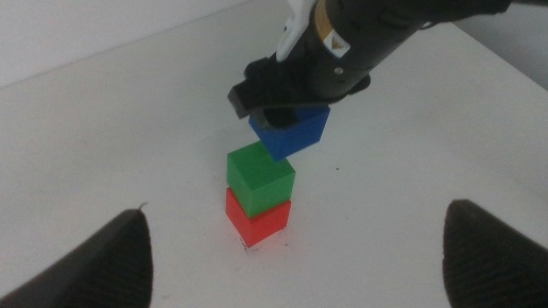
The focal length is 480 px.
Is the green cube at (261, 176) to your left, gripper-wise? yes
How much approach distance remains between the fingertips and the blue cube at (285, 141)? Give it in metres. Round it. 0.26 m
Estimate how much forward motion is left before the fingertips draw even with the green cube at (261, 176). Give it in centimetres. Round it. 30 cm
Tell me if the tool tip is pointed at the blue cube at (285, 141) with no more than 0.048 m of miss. no
